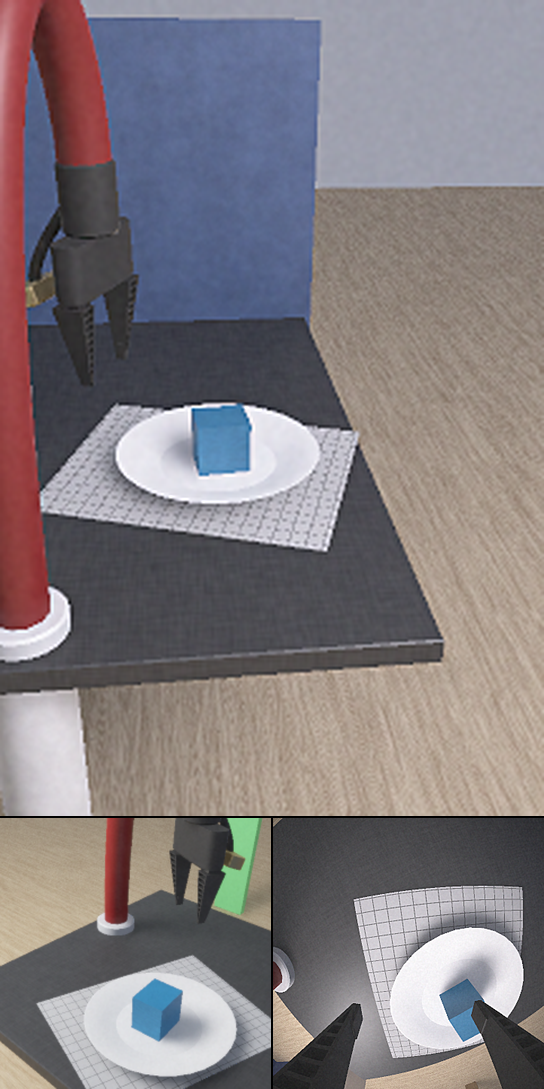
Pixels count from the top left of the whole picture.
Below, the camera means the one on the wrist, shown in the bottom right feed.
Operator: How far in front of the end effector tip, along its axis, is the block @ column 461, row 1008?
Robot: 0.095 meters
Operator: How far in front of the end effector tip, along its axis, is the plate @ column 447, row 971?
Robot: 0.153 meters
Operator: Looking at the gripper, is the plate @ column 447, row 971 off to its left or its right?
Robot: right
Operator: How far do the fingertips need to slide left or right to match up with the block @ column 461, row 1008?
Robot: 0.074 meters to the right
